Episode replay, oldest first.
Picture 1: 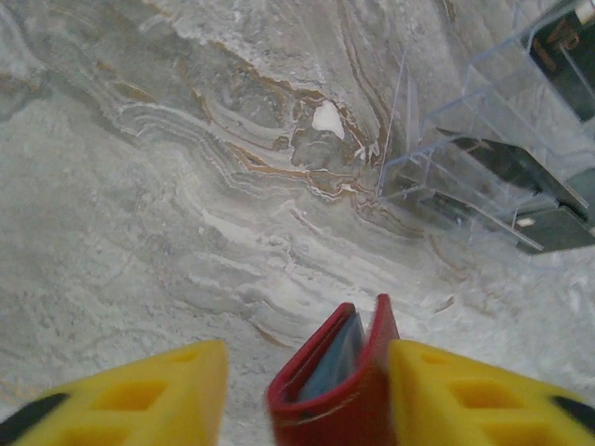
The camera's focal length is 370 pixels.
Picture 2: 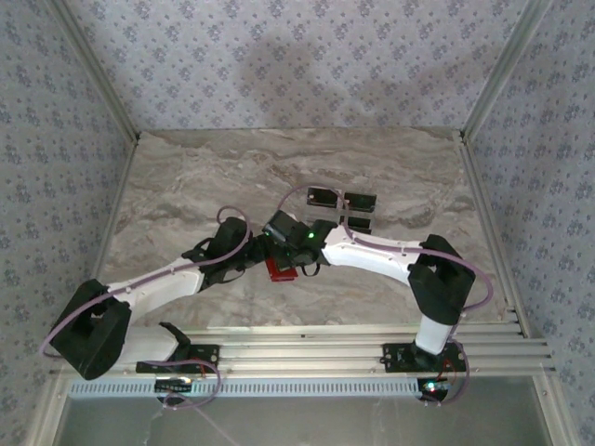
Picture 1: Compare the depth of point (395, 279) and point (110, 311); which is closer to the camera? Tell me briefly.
Point (110, 311).

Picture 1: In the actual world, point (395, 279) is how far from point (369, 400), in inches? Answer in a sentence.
That's roughly 5.5 inches.

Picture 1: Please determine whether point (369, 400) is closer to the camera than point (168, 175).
Yes.

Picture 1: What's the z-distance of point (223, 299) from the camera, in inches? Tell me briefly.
Somewhere near 6.1 inches.

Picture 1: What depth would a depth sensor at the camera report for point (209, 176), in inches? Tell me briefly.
Close to 6.0 inches.

